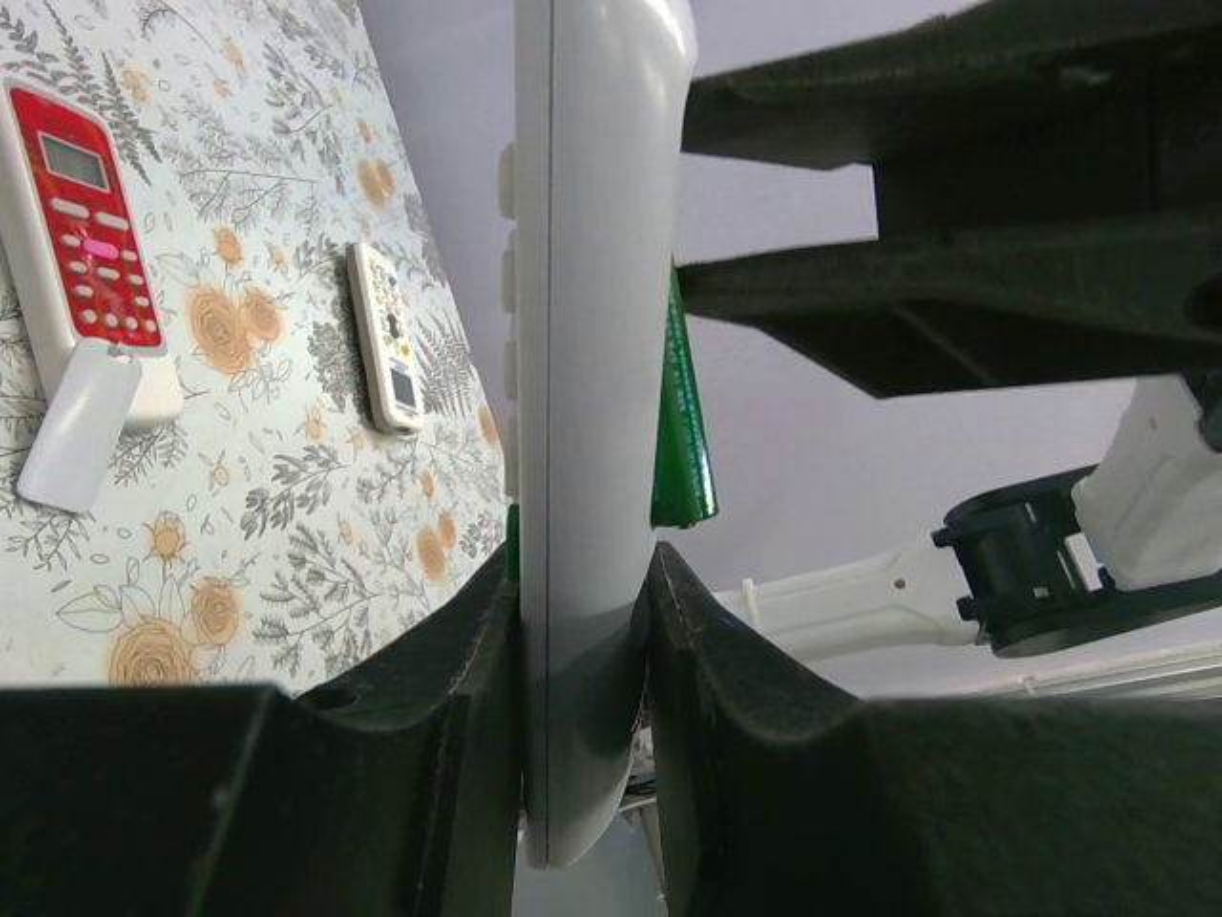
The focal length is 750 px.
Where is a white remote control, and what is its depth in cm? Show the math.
Location: (379, 304)
Endpoints: (370, 244), (402, 431)
Apparent size = sqrt((402 - 370)**2 + (431 - 244)**2) = 190 px
Actual size ~ 13.5 cm
Distance = focal length * actual size / apparent size = 750 * 13.5 / 190 = 53.3 cm
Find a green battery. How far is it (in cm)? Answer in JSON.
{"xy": [684, 495], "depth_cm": 10.5}
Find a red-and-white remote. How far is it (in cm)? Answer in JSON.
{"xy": [65, 218], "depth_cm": 27.3}
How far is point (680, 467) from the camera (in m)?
0.105
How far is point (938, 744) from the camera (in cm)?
3.3
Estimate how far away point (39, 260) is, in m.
0.260
